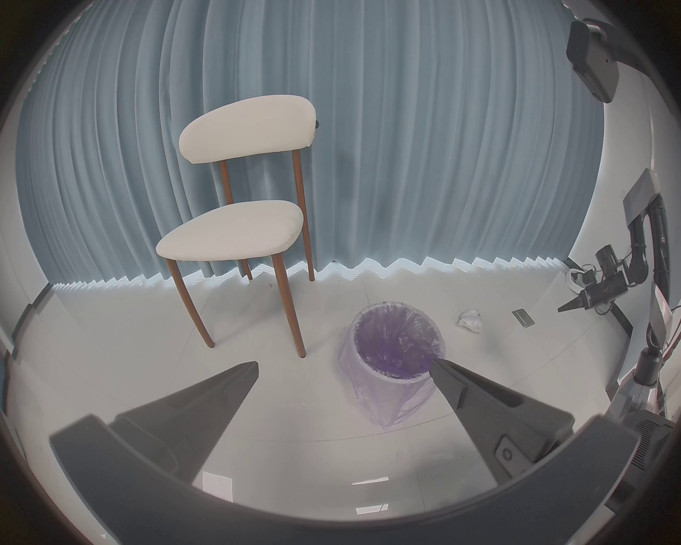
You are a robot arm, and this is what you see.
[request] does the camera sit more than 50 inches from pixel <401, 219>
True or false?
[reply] false
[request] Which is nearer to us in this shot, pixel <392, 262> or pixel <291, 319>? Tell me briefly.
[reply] Should be pixel <291, 319>.
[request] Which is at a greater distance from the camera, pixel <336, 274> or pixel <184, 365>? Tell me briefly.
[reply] Farther: pixel <336, 274>
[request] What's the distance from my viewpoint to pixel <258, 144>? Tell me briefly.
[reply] Maybe 20.3 inches.
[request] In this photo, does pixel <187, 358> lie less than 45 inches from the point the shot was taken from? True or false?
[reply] true
